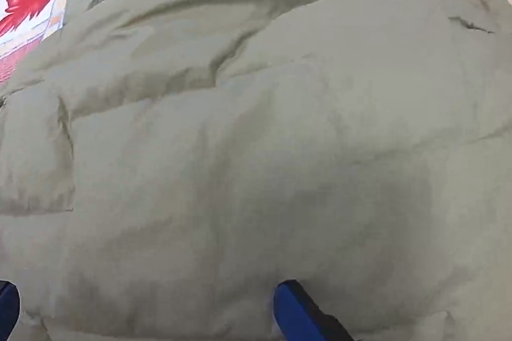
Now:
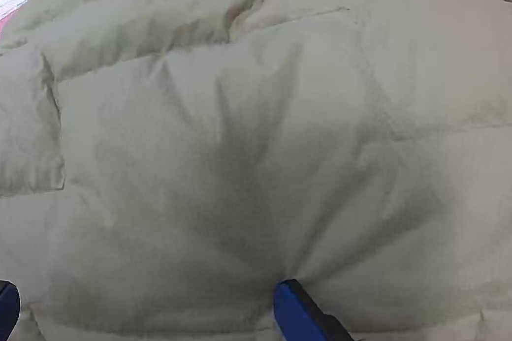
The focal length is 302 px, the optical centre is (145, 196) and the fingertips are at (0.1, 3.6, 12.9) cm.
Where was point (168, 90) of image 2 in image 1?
[163, 128]
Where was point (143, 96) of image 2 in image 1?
[143, 133]
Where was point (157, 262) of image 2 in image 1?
[155, 272]
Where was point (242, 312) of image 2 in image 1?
[234, 314]
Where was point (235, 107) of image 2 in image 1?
[219, 143]
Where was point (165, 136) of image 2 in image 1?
[162, 166]
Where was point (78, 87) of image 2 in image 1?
[88, 124]
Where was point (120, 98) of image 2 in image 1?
[124, 135]
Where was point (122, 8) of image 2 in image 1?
[126, 58]
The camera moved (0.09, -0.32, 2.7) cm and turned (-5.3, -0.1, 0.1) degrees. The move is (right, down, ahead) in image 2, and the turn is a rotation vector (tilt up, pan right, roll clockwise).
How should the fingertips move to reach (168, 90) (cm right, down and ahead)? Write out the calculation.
In image 1: (163, 128)
Lens distortion: too large to triangulate
Estimated depth: about 11.3 cm
Right of the camera: about 0.9 cm
Down from the camera: about -4.2 cm
Offset = (right, down, depth) - fingertips = (0.9, -4.2, 11.3) - (0.1, 3.6, 12.9) = (0.8, -7.8, -1.6) cm
Between the fingers? no
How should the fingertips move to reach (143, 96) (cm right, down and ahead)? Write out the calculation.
In image 1: (143, 133)
Lens distortion: too large to triangulate
Estimated depth: about 11.8 cm
Right of the camera: about -0.1 cm
Down from the camera: about -4.1 cm
Offset = (right, down, depth) - fingertips = (-0.1, -4.1, 11.8) - (0.1, 3.6, 12.9) = (-0.2, -7.7, -1.1) cm
Between the fingers? no
